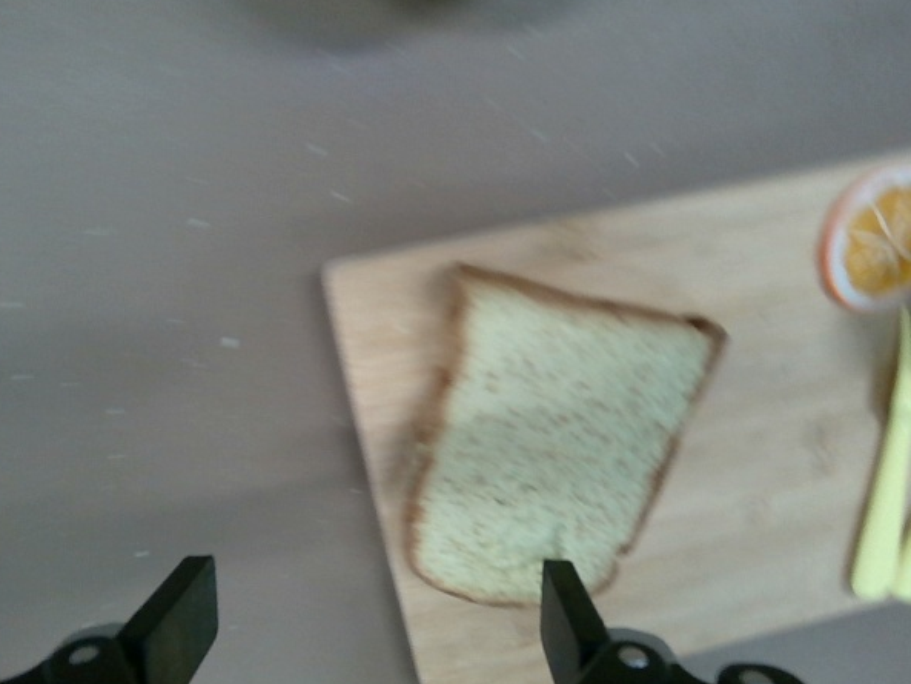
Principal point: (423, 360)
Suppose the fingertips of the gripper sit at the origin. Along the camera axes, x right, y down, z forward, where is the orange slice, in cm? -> (19.6, -10.7, 8.3)
